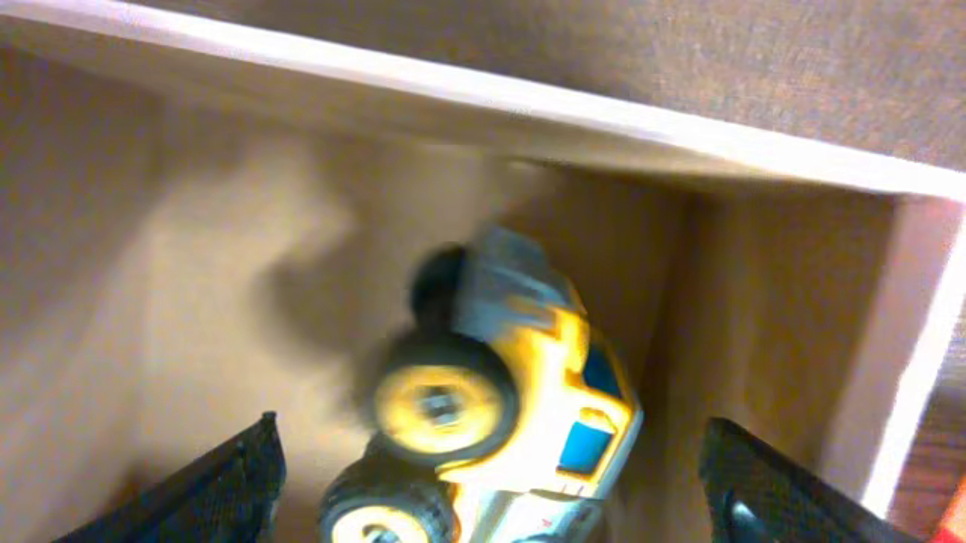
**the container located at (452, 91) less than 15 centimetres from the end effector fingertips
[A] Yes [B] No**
A

